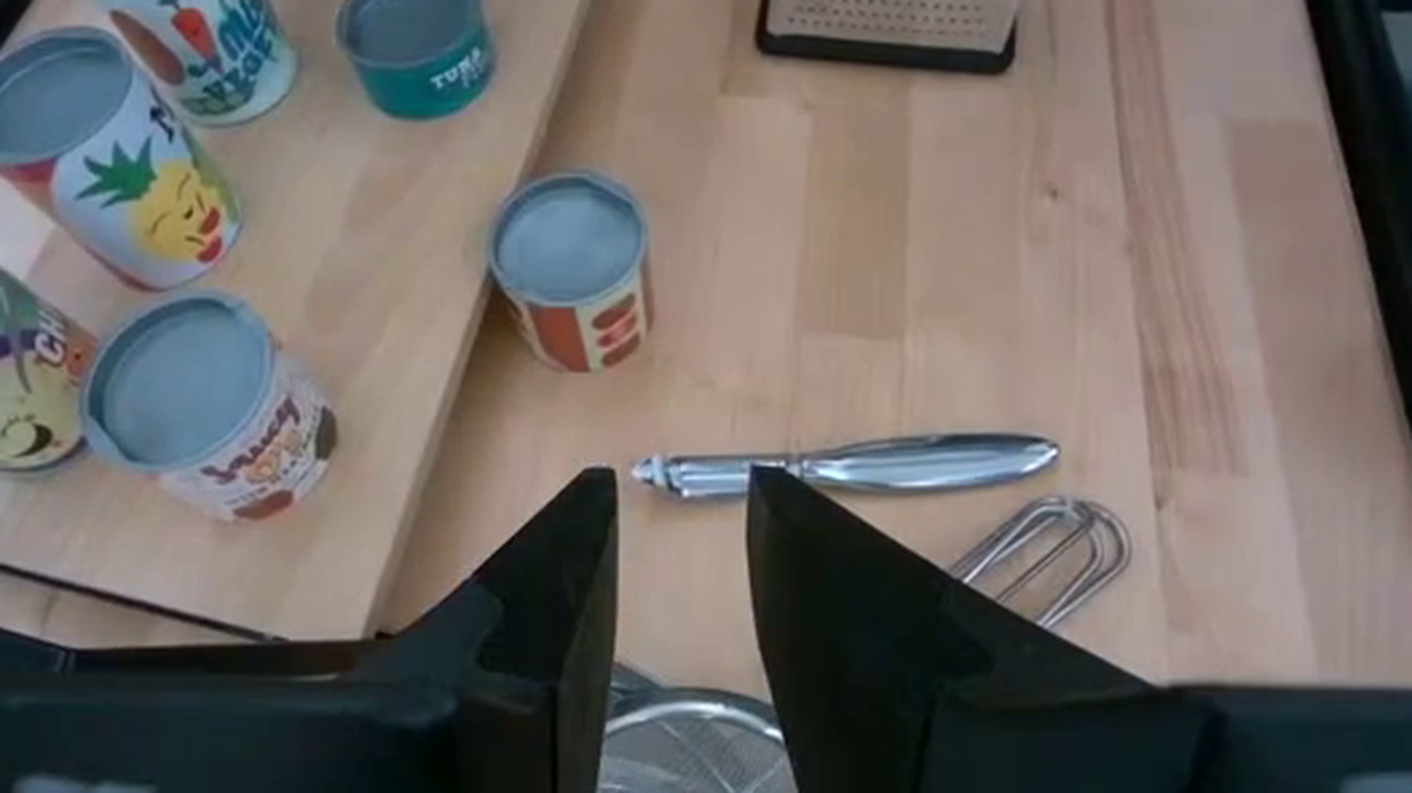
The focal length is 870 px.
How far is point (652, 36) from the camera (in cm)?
46.5
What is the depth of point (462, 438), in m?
0.367
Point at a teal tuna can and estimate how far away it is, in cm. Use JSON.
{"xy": [413, 41], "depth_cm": 37.9}
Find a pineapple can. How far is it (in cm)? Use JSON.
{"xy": [108, 154], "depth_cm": 29.7}
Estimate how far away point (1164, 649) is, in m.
0.305
